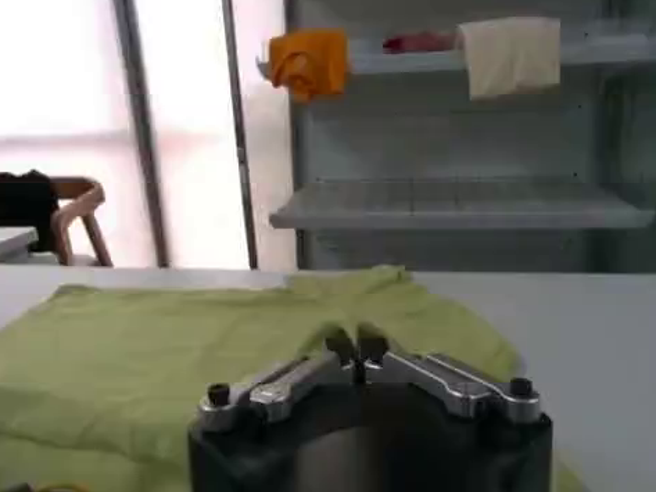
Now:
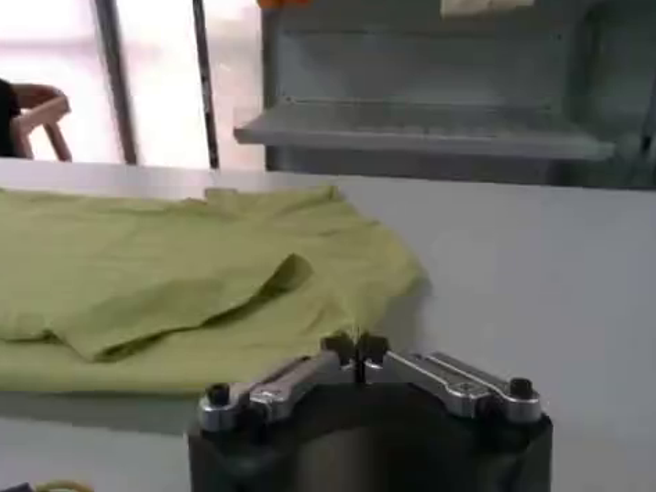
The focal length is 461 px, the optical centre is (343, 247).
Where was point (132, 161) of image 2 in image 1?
[162, 244]
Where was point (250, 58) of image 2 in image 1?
[280, 145]
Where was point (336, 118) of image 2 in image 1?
[367, 198]
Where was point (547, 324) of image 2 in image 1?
out of view
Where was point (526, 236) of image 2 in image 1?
[615, 338]
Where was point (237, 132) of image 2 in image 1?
[273, 218]
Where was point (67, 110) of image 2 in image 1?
[101, 199]
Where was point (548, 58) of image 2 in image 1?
[571, 129]
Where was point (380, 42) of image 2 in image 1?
[405, 122]
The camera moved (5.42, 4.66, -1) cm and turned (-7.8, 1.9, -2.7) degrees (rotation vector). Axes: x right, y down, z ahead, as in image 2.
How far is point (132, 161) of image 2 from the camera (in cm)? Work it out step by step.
Match in image 1: (162, 244)
Lens distortion: small
Corrected for the turn = (162, 244) rotated by (7.8, -1.9, 2.7) degrees = (144, 171)
Parallax in x = 144 - 132 = 12 px
Pixels from centre = 144 - 343 = -199 px
Depth = (focal length * move right - pixels from centre * move ahead) / parallax = (461 * 5.42 - (-199) * (-1)) / 12 = (2498.62 - 199) / 12 = 2299.62 / 12 = 191.6 cm
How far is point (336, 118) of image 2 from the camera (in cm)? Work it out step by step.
Match in image 1: (367, 198)
Lens distortion: small
Corrected for the turn = (367, 198) rotated by (7.8, -1.9, 2.7) degrees = (356, 134)
Parallax in x = 356 - 336 = 20 px
Pixels from centre = 356 - 343 = 13 px
Depth = (focal length * move right - pixels from centre * move ahead) / parallax = (461 * 5.42 - 13 * (-1)) / 20 = (2498.62 - (-13)) / 20 = 2511.62 / 20 = 125.6 cm
